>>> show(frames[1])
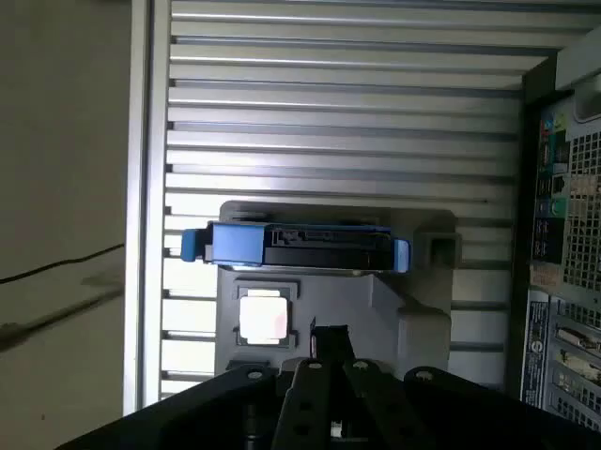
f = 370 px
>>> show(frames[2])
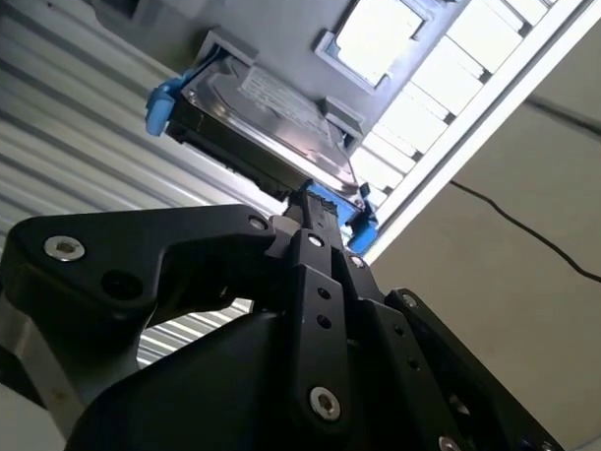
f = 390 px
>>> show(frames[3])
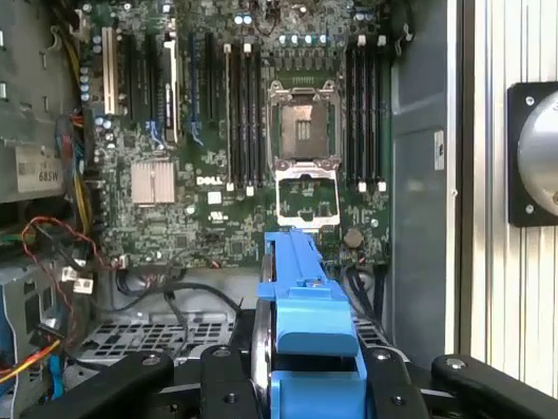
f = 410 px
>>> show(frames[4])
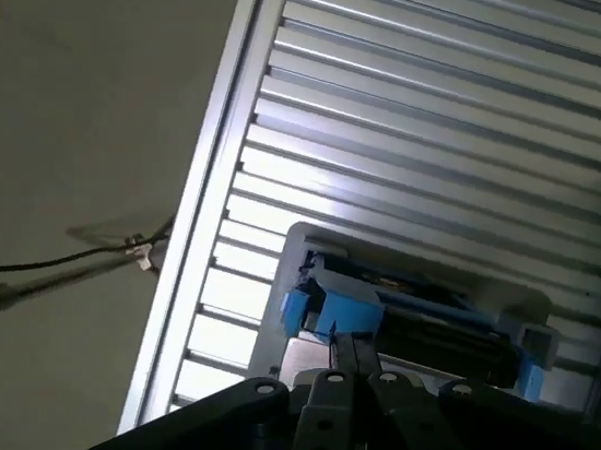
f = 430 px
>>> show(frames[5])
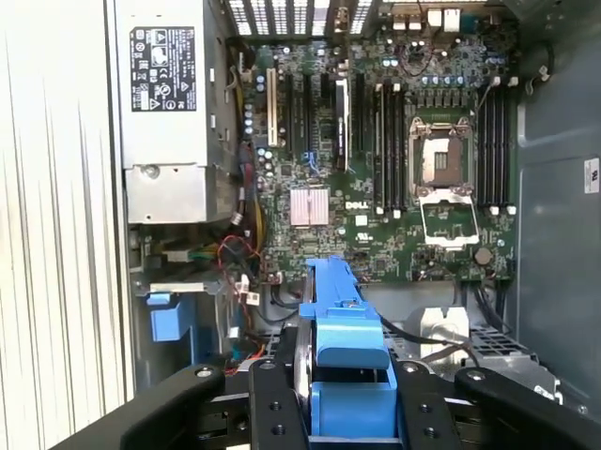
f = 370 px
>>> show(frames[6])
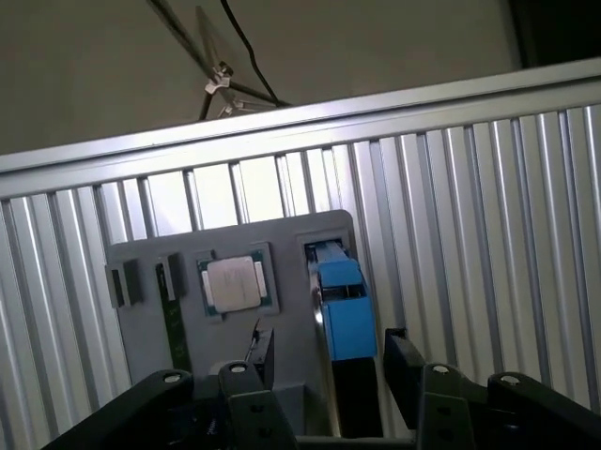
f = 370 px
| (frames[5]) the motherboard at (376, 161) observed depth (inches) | 16.9 |
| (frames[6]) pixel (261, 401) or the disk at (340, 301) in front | pixel (261, 401) |
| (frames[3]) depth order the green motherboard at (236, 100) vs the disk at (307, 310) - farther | green motherboard |
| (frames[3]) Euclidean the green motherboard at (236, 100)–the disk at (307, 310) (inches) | 14.0 |
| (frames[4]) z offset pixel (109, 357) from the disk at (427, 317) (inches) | 39.0 |
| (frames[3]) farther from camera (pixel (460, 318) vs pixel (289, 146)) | pixel (289, 146) |
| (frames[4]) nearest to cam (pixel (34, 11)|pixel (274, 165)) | pixel (274, 165) |
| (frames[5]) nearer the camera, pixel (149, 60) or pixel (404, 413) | pixel (404, 413) |
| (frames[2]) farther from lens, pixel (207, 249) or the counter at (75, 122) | counter at (75, 122) |
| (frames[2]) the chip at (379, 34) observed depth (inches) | 10.6 |
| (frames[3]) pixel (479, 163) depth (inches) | 18.7 |
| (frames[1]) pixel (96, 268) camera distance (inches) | 45.4 |
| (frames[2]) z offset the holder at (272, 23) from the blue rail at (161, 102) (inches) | 4.8 |
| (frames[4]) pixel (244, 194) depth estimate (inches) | 13.6 |
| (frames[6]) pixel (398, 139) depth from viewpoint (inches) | 12.2 |
